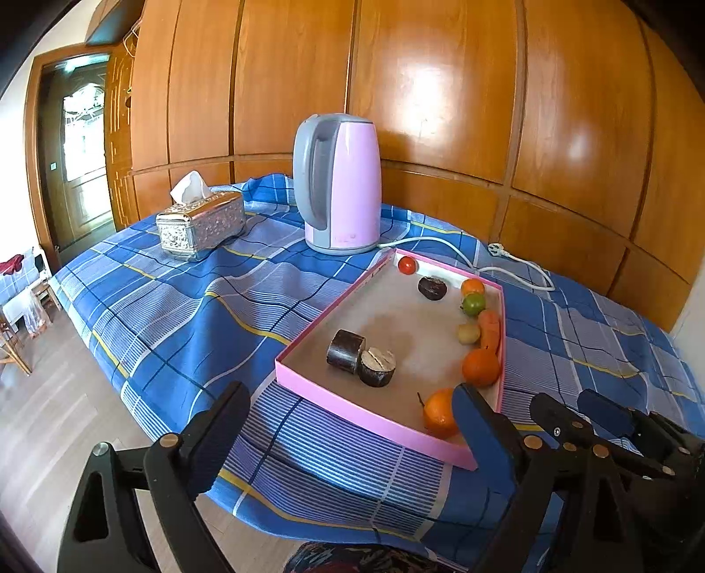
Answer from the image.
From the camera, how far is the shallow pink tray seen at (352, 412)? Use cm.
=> Somewhere near 19.2 cm.
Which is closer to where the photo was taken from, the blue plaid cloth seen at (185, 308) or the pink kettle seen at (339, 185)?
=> Going with the blue plaid cloth.
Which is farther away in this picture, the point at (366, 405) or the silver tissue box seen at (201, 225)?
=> The silver tissue box seen at (201, 225) is deeper.
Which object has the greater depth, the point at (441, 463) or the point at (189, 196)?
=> Looks like the point at (189, 196).
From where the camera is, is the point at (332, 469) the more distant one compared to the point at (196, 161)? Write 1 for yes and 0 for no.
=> 0
